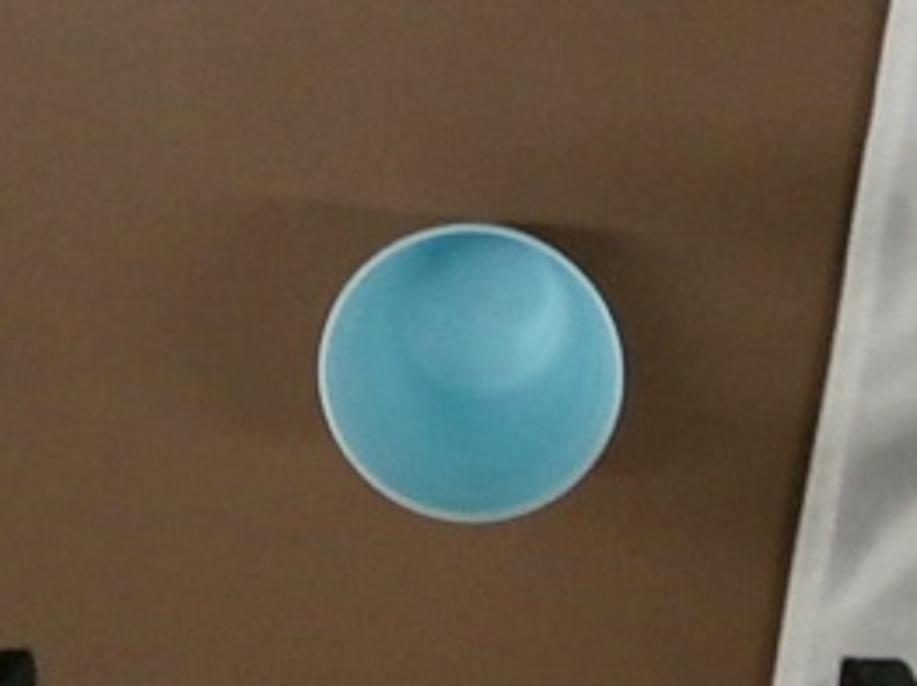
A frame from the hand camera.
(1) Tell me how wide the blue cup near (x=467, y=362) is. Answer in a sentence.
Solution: It's about 8.7 cm across.
